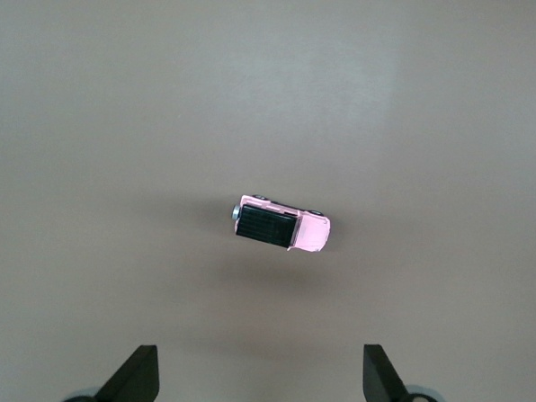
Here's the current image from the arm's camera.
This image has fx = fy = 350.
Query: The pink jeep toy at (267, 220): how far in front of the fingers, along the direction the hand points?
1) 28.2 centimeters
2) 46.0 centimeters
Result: 1
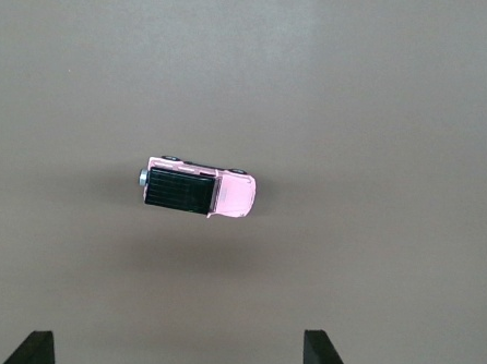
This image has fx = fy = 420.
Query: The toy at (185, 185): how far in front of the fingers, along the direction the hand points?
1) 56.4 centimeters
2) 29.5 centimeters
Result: 2
